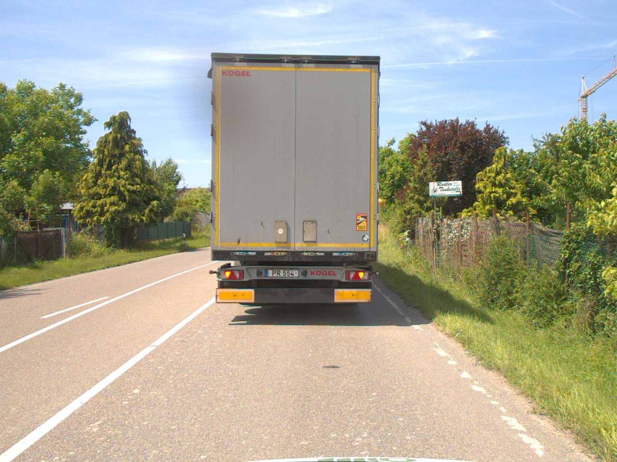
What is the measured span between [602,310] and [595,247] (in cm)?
88

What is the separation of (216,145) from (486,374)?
16.7 ft

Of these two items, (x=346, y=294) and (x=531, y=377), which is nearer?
(x=531, y=377)

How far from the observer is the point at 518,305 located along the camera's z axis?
10.7 meters

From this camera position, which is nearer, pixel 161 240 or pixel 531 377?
pixel 531 377

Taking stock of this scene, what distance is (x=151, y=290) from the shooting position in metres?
14.9

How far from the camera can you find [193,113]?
915cm

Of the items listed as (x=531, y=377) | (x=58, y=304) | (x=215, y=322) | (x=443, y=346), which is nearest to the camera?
(x=531, y=377)

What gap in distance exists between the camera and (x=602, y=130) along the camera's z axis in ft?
55.5

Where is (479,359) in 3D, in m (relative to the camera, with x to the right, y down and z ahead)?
(1.95, 1.40, 7.01)

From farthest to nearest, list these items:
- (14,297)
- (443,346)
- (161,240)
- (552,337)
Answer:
(161,240), (14,297), (552,337), (443,346)

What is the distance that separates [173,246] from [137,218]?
6.15 m

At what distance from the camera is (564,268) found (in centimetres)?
937

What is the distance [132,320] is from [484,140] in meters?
28.4

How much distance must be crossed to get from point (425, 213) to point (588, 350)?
1663cm

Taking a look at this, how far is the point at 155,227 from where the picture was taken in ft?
119

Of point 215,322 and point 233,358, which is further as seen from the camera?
point 215,322

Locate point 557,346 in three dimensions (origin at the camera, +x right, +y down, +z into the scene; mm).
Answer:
(3271, 1443, 8050)

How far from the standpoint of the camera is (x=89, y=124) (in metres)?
53.1

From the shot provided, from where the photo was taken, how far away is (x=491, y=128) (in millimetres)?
35407

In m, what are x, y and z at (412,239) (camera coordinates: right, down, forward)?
(4.24, 0.32, 25.14)

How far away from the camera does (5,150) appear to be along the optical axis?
48300mm

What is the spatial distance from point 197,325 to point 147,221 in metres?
26.5
